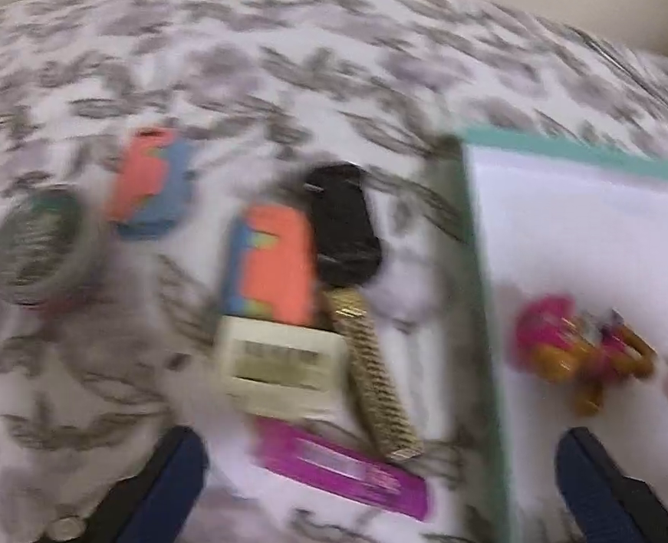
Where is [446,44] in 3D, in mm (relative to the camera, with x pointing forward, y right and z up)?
(363, 92, 196)

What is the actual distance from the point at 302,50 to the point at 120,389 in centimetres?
27.6

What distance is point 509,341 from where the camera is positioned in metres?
0.227

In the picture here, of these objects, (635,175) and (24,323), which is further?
(635,175)

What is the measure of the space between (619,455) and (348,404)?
0.143 meters

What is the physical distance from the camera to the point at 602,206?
0.279 m

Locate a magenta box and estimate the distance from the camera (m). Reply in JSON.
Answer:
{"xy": [341, 471], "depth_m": 0.163}

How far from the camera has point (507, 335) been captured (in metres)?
0.228

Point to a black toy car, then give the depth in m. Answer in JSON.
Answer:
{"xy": [341, 233], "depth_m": 0.231}

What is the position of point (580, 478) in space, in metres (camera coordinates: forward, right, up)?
(0.089, 0.056, -0.047)

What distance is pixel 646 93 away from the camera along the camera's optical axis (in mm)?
368

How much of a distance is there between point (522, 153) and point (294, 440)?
224 mm

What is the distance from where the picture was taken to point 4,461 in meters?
0.182

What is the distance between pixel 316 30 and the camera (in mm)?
358

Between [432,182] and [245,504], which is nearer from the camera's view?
[245,504]

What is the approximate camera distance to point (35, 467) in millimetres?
183

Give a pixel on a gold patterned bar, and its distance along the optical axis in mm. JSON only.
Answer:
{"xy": [376, 383], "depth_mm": 197}

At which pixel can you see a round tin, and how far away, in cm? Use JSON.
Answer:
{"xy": [42, 248], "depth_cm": 21.2}

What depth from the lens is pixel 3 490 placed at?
17.4cm

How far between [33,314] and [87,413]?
0.070 meters

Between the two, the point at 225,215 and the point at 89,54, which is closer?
the point at 225,215

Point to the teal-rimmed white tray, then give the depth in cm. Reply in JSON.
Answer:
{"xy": [495, 360], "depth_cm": 19.3}
